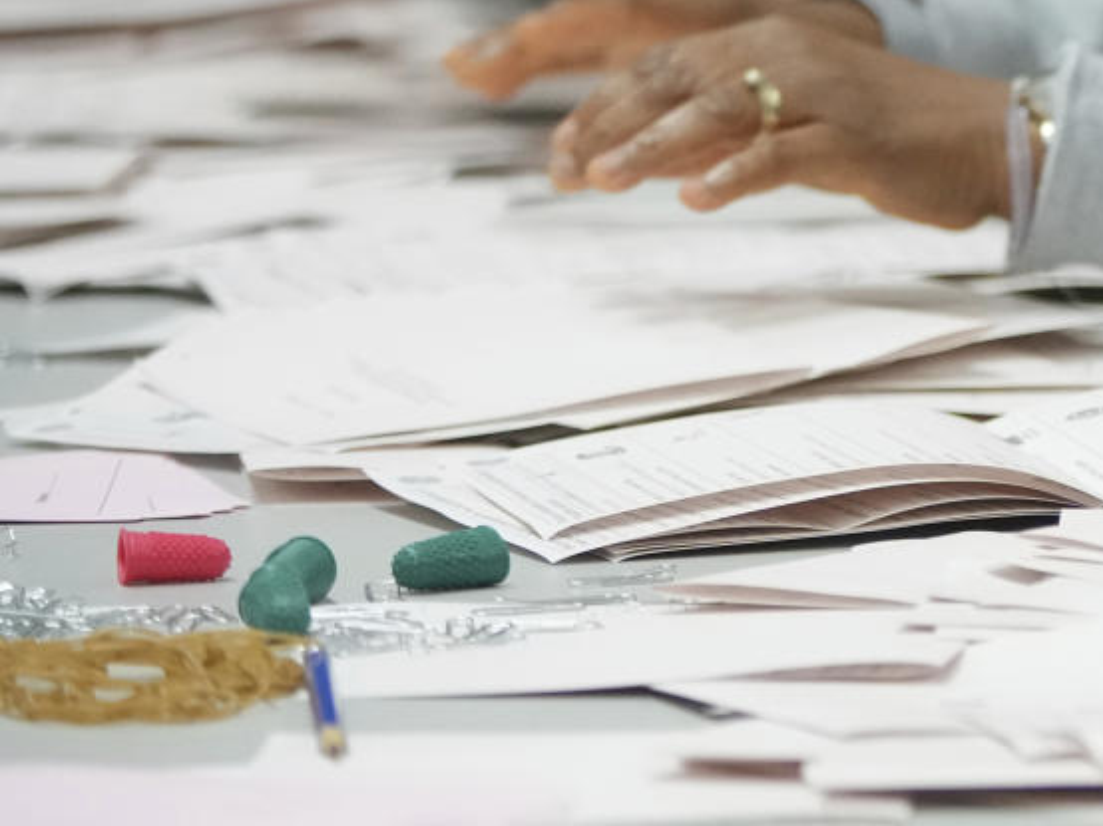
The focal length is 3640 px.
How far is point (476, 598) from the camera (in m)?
1.107
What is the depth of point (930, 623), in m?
1.053
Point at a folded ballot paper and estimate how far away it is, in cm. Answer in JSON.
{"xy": [807, 474], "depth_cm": 116.0}
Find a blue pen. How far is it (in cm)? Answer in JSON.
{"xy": [323, 701], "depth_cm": 100.7}
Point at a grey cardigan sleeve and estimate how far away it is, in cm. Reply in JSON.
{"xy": [1060, 10], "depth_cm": 172.6}
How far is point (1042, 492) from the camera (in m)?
1.166
